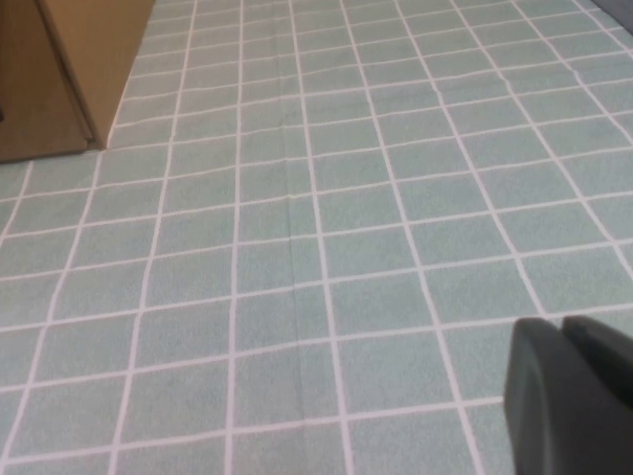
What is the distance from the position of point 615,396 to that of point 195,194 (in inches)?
13.16

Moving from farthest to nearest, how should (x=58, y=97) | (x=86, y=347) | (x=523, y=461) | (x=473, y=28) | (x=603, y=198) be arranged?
(x=473, y=28)
(x=58, y=97)
(x=603, y=198)
(x=86, y=347)
(x=523, y=461)

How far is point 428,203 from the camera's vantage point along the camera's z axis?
359 mm

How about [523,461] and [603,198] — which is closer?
[523,461]

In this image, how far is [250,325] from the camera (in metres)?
0.301

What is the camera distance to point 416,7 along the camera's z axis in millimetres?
578

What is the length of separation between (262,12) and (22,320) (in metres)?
0.403

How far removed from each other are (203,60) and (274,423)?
0.372 meters

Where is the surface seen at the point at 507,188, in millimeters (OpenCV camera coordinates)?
(108, -28, 360)

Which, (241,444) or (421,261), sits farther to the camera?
(421,261)

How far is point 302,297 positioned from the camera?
312 millimetres

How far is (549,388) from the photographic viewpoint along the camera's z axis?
0.083 meters

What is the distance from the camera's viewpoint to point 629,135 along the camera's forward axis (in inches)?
15.27

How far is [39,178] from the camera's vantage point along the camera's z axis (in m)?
0.424

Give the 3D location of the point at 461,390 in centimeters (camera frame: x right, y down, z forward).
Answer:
(6.0, 6.3, 26.1)

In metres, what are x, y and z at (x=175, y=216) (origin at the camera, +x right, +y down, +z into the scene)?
(-0.084, -0.013, 0.376)

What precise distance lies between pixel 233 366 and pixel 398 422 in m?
0.078

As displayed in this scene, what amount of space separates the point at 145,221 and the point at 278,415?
165mm

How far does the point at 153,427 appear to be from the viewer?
0.864 feet

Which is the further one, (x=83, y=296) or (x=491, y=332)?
(x=83, y=296)

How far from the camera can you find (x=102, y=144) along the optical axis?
17.30 inches

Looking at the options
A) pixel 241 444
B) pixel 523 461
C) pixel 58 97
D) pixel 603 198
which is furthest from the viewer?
pixel 58 97

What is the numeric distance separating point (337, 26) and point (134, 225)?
0.293 meters
